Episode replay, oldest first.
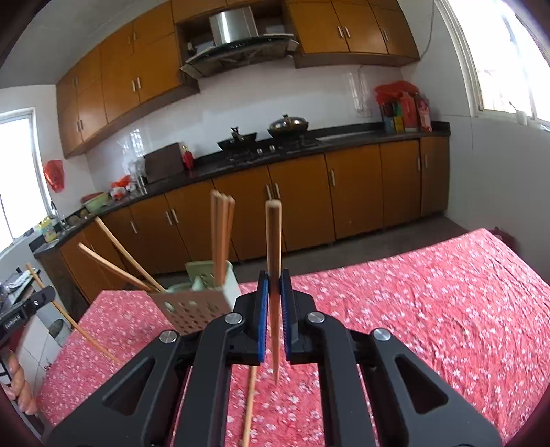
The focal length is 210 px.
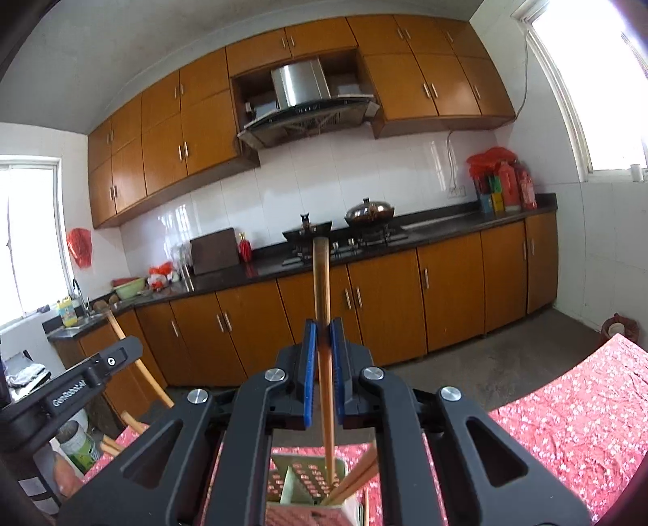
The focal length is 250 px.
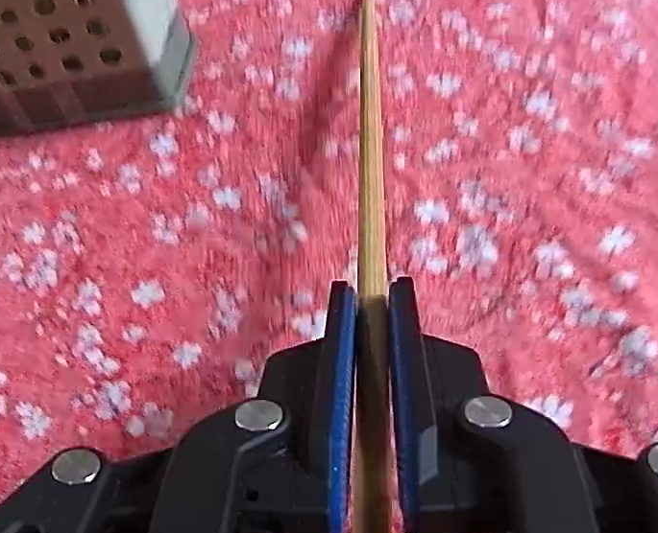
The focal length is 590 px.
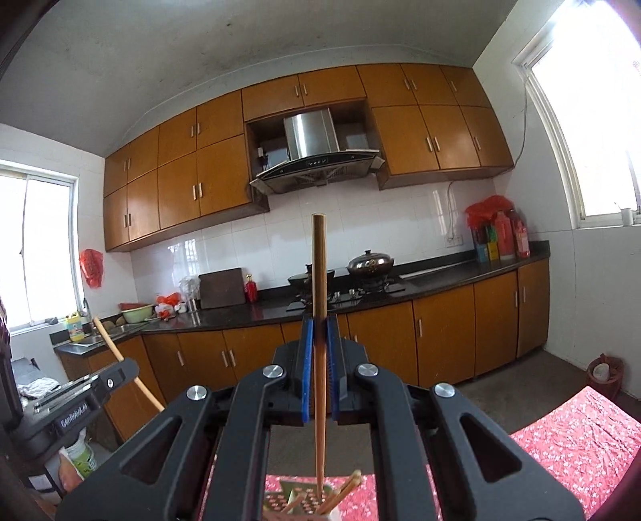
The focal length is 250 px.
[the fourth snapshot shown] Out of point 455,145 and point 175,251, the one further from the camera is point 175,251.
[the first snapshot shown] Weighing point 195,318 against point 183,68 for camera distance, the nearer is point 195,318.
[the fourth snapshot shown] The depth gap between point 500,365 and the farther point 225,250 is 0.7 m.
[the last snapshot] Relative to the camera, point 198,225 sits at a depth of 1.8 m.
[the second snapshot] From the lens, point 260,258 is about 1.8 m away.
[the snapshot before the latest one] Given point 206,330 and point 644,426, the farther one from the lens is point 206,330.
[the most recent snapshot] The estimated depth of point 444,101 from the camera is 1.4 m.
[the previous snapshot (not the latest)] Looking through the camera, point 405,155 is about 0.2 m away.
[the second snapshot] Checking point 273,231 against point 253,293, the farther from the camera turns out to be point 273,231.
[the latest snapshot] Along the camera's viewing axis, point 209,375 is 1.4 m out.
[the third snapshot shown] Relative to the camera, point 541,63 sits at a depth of 0.2 m.
